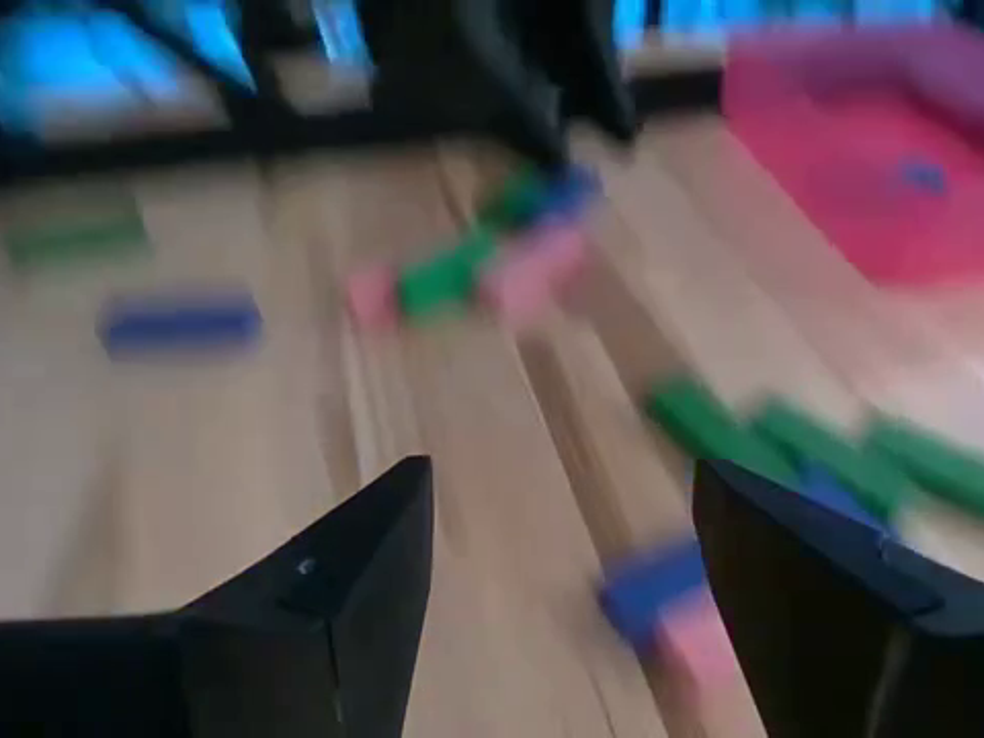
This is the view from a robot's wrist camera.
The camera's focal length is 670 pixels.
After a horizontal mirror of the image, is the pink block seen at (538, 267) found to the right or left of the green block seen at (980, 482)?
right
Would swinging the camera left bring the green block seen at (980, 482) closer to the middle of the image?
no
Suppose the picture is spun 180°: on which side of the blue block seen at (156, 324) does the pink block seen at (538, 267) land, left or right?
left
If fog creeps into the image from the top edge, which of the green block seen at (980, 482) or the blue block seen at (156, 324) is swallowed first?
the blue block
